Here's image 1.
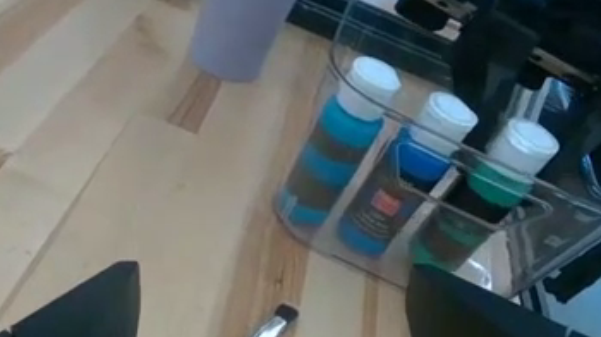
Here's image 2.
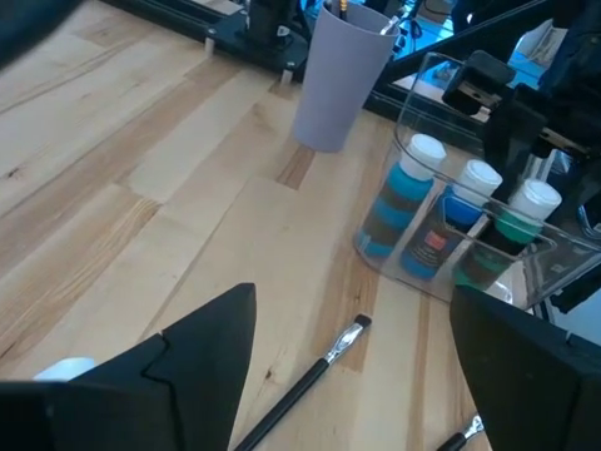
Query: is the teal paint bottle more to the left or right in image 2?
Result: right
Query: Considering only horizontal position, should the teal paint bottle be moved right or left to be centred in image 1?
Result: left
